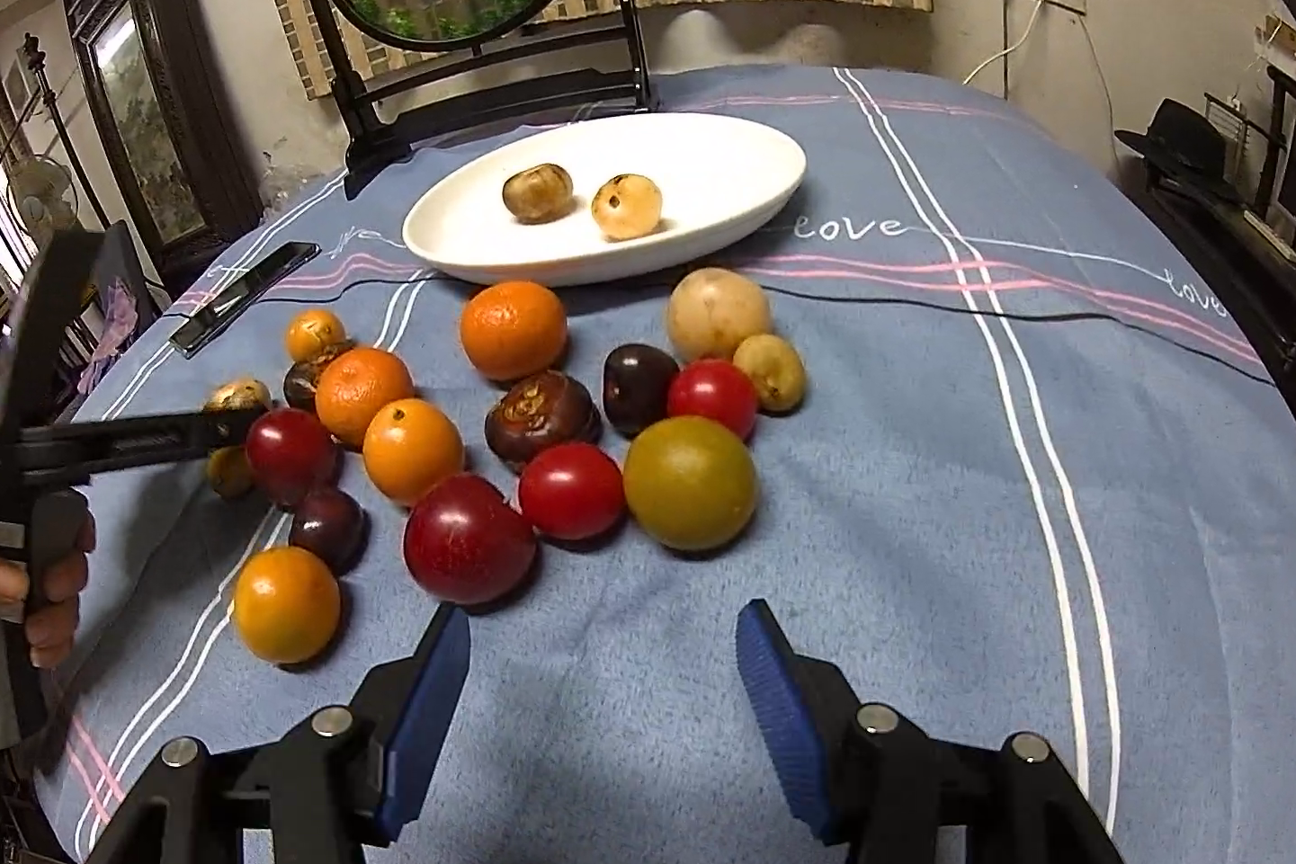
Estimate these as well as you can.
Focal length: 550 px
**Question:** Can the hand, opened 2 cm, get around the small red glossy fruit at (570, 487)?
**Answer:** No.

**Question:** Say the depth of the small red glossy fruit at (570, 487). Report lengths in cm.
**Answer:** 16.1 cm.

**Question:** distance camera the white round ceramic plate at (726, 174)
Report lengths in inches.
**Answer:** 12.8 in.

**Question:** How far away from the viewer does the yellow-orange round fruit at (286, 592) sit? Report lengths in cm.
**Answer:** 14.8 cm.

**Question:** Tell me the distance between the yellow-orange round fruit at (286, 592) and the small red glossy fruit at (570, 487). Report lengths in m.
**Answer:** 0.096 m.

